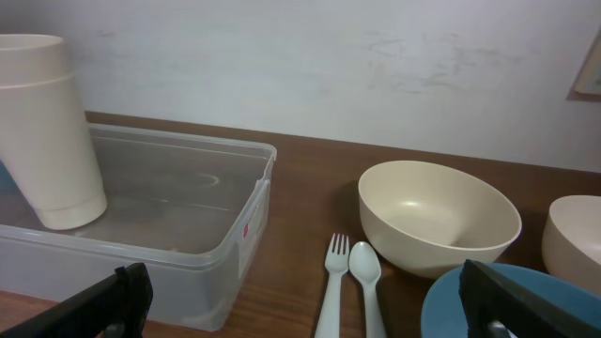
Operator: Would a robot that picked up the container near column 182, row 222 and carried it to the blue bowl near column 443, row 317 need to move it farther from the camera or closer to the camera?
Robot: closer
Operator: Keeping the blue bowl near column 443, row 317 where it is, which way must the fork near column 336, row 257 be moved to reach it, right or left?
Robot: right
Operator: to bring the fork near column 336, row 257 to the blue bowl near column 443, row 317, closer to camera or farther from camera?
Robot: closer
